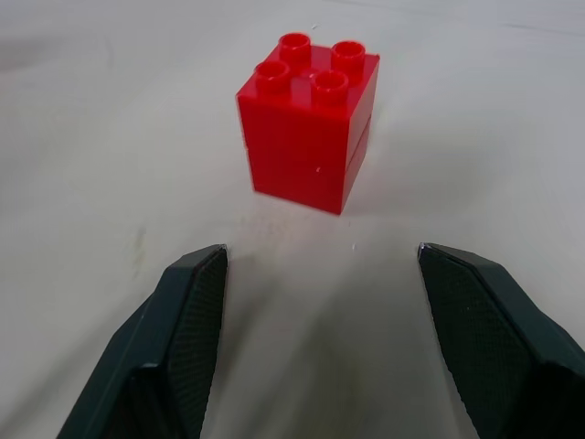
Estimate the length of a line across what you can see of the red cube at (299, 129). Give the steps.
Physical size ≈ 4.7 cm
Endpoints: (289, 200), (313, 45)
Size in the image = sqrt((313 - 289)^2 + (200 - 45)^2) = 157 px
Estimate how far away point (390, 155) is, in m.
0.128
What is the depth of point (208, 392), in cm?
8.1
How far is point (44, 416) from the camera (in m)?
0.083
